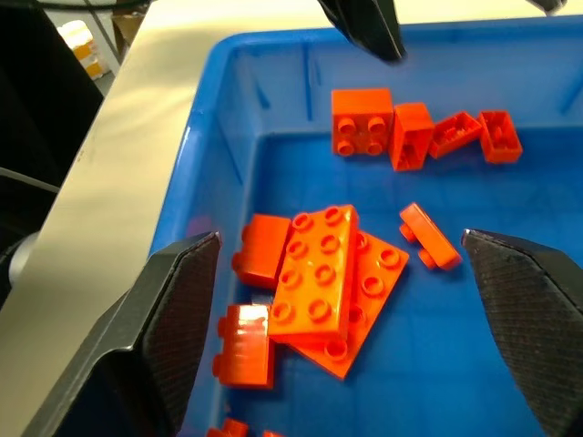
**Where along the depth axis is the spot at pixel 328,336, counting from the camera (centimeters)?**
13.6 cm.

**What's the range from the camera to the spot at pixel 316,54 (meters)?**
0.186 m.

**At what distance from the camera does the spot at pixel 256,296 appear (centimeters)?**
16.6 cm.

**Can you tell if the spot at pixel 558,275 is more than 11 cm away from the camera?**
No.

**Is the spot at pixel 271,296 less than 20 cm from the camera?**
Yes.

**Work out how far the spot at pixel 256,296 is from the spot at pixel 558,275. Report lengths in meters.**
0.121 m.

